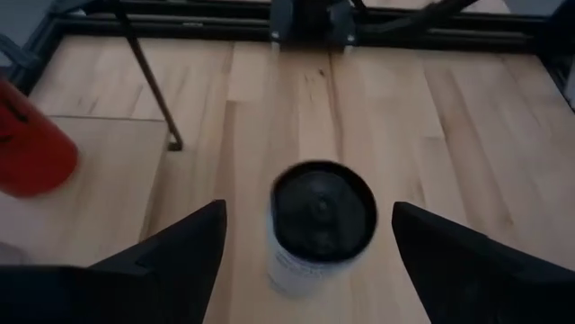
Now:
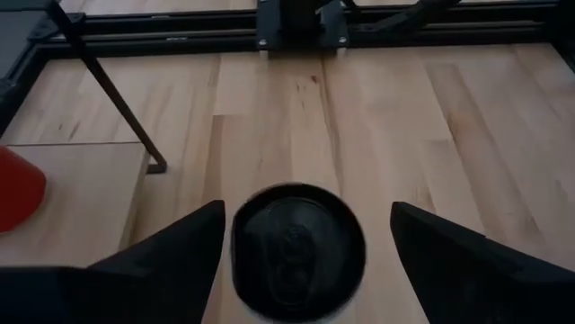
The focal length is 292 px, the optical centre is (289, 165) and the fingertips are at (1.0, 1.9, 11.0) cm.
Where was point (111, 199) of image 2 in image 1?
[138, 172]
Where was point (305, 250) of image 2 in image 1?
[330, 213]
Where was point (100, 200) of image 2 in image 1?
[127, 172]
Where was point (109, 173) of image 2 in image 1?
[135, 148]
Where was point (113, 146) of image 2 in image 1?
[139, 123]
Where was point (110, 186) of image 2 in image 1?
[136, 161]
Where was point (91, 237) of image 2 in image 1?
[119, 205]
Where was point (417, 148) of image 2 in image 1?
[412, 144]
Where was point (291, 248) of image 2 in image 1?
[322, 213]
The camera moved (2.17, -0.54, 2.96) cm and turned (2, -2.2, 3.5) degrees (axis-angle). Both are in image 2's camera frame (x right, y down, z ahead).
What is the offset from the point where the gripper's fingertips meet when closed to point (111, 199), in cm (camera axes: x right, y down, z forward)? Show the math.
Same point in image 1: (138, 172)
Lens distortion: small
Corrected for the turn = (138, 172) rotated by (-2, 2.2, -3.5) degrees = (153, 191)
Disparity in x = 153 - 111 = 42 px
Pixels from centre = 153 - 289 = -136 px
Depth = (focal length × move right - pixels from centre × move ahead) / disparity = (292 × 2.17 - (-136) × 2.96) / 42 = (633.64 - (-402.56)) / 42 = 1036.2 / 42 = 24.7 cm
Right of the camera = (x - centre x) × depth / focal length = (111 - 289) × 24.7 / 292 = -15.1 cm
Down from the camera = (y - centre y) × depth / focal length = (199 - 165) × 24.7 / 292 = 2.9 cm
Offset = (right, down, depth) - fingertips = (-15.1, 2.9, 24.7) - (1.0, 1.9, 11.0) = (-16.1, 1.0, 13.7) cm
If I closed now, would that point be between the fingertips? no
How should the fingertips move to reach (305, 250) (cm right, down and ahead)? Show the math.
Same point in image 1: (330, 213)
Lens distortion: small
Corrected for the turn = (330, 213) rotated by (-2, 2.2, -3.5) degrees = (345, 221)
Disparity in x = 345 - 305 = 40 px
Pixels from centre = 345 - 289 = 56 px
Depth = (focal length × move right - pixels from centre × move ahead) / disparity = (292 × 2.17 - 56 × 2.96) / 40 = (633.64 - 165.76) / 40 = 467.88 / 40 = 11.7 cm
Right of the camera = (x - centre x) × depth / focal length = (305 - 289) × 11.7 / 292 = 0.6 cm
Down from the camera = (y - centre y) × depth / focal length = (250 - 165) × 11.7 / 292 = 3.4 cm
Offset = (right, down, depth) - fingertips = (0.6, 3.4, 11.7) - (1.0, 1.9, 11.0) = (-0.4, 1.5, 0.7) cm
If I closed now, would that point be between the fingertips? maybe
